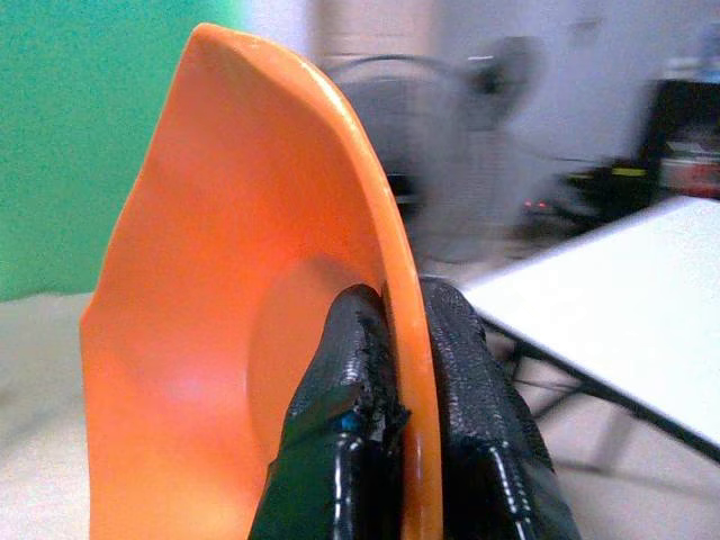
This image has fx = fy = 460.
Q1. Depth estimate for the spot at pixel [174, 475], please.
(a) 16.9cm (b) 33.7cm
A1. a

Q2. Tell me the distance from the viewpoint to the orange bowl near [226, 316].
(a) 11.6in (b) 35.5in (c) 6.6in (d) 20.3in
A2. c

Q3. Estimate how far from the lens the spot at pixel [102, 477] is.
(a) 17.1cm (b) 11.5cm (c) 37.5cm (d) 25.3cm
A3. a

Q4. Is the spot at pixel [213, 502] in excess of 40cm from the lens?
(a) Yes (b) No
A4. b

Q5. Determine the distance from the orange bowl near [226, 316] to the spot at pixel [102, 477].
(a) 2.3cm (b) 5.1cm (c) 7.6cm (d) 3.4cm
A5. c

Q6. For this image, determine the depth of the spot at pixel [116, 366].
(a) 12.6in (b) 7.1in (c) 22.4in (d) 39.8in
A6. b

